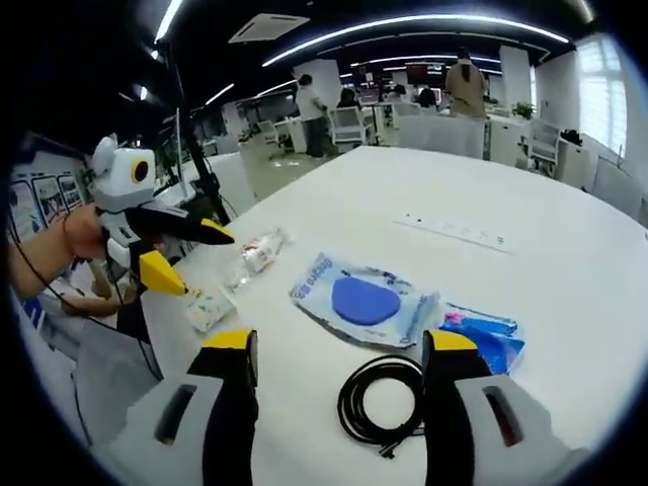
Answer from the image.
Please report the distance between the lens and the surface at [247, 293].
37.5 centimetres

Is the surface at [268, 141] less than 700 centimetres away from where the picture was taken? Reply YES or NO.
YES

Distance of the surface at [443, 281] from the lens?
31.8 centimetres

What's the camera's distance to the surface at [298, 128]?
382.5 centimetres

